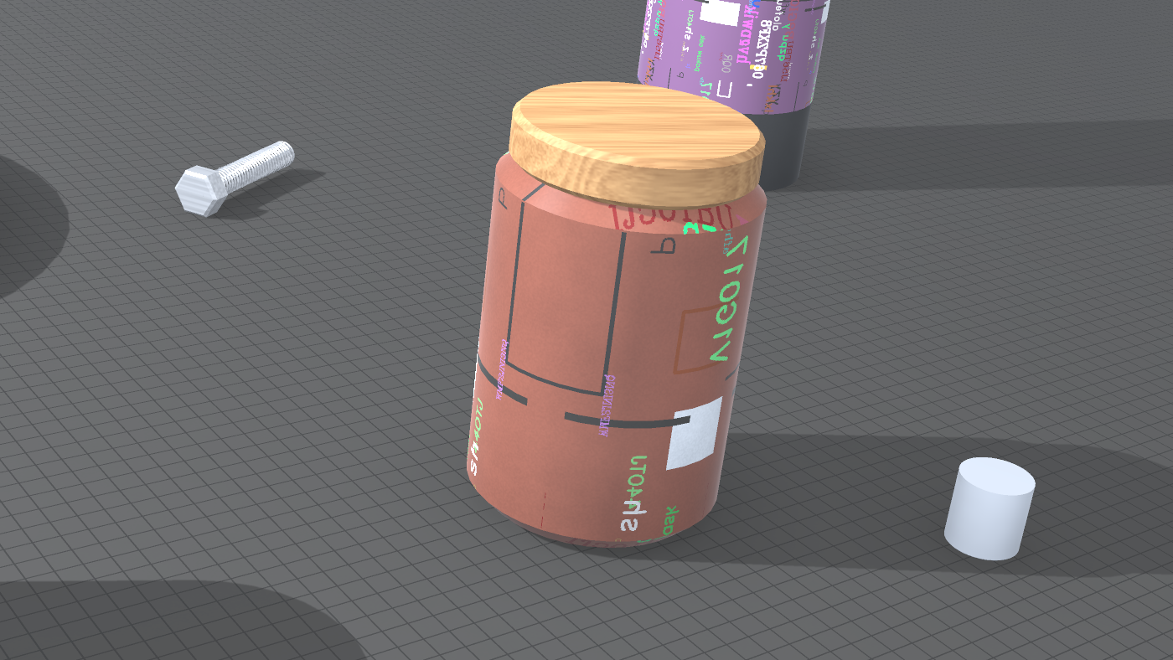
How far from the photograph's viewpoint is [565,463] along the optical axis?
517 millimetres

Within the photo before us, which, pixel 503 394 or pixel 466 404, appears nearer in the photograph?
pixel 503 394

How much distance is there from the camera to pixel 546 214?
1.611 feet

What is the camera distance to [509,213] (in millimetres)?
503

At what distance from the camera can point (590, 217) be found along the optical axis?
48.6 centimetres

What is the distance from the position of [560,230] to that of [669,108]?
0.062m

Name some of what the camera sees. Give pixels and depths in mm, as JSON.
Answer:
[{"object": "bolt", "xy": [217, 184], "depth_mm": 735}]

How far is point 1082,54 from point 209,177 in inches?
26.75

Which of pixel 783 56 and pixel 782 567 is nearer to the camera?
pixel 782 567

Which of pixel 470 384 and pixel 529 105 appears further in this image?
pixel 470 384

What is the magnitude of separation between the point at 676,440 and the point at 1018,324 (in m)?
0.269

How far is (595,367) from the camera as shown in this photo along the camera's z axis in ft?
1.648

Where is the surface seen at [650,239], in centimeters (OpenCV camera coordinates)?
(1.8, -2.5, 48.5)

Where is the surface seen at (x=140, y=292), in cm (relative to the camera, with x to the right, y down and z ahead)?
(-17.0, -1.4, 66.3)

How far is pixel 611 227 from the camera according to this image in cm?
48.4

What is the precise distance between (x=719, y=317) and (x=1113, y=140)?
57.1cm

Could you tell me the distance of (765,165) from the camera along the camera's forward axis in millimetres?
844

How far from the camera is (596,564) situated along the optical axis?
52.5cm
